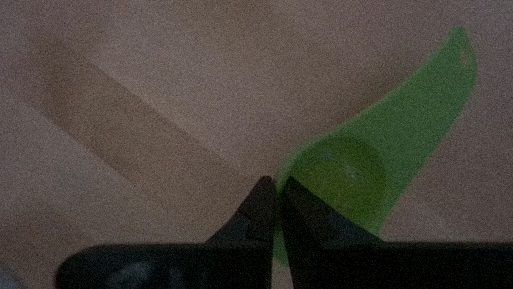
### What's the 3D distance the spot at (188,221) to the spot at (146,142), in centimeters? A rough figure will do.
Approximately 6 cm.

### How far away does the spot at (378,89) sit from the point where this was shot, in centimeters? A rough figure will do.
Approximately 15 cm.

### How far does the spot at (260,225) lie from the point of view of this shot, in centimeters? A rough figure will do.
Approximately 7 cm.

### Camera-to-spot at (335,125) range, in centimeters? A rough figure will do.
Approximately 15 cm.

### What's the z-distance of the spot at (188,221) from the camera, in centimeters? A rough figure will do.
Approximately 16 cm.

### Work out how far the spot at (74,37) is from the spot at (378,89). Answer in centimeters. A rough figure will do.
Approximately 19 cm.

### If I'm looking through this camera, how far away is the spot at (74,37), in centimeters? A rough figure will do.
Approximately 17 cm.

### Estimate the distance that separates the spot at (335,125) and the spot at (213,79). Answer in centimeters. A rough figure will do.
Approximately 8 cm.

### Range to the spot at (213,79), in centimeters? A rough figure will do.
Approximately 16 cm.

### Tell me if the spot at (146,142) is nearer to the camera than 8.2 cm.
Nope.

